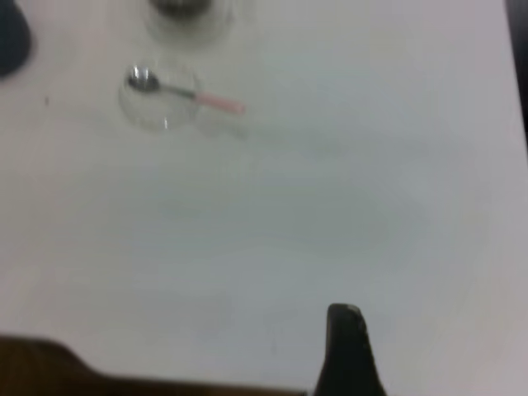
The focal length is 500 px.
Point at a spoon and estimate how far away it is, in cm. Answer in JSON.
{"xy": [142, 78], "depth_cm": 54.6}
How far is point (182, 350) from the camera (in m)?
0.440
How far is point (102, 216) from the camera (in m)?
0.487
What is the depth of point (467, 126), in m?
0.534
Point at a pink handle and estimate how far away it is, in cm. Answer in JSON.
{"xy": [226, 105], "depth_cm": 53.5}
